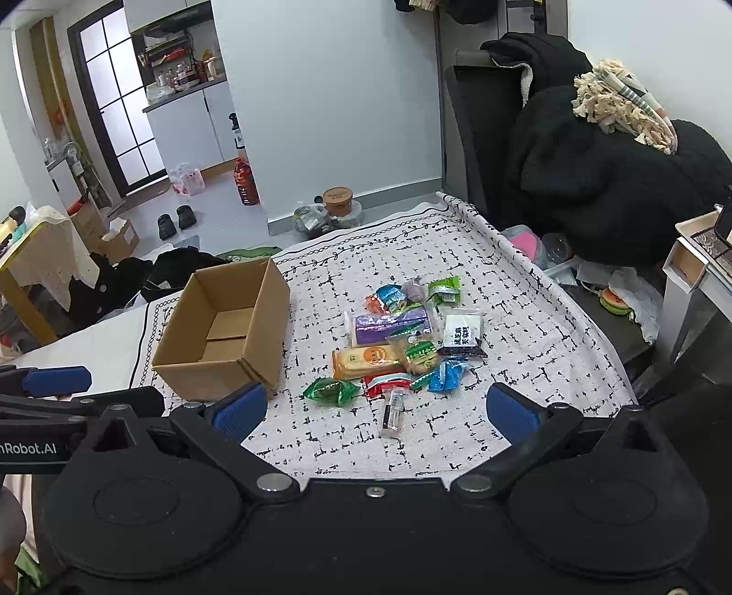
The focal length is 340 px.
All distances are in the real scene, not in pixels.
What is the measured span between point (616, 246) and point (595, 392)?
226 millimetres

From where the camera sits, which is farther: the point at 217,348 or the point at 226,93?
the point at 226,93

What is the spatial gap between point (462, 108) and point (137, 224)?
2487mm

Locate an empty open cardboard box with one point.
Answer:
[204,380]

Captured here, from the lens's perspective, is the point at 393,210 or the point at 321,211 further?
the point at 393,210

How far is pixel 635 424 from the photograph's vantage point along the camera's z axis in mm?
66

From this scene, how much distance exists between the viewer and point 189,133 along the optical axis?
2.101 m

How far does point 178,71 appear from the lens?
188.2 centimetres

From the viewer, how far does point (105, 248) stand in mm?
1527

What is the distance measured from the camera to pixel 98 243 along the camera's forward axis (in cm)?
156.2

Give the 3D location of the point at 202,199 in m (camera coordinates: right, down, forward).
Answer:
(-1.204, -0.713, 2.094)

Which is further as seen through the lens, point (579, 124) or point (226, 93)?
point (226, 93)

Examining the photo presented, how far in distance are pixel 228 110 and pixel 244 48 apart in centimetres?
128.0

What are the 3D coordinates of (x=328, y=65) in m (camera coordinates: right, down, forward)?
(-0.196, -0.991, 1.181)

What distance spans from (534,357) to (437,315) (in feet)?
0.506

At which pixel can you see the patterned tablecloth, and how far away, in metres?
[526, 330], 0.449 metres

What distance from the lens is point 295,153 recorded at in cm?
141.8

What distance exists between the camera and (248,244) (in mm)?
1584

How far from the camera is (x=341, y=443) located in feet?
1.263
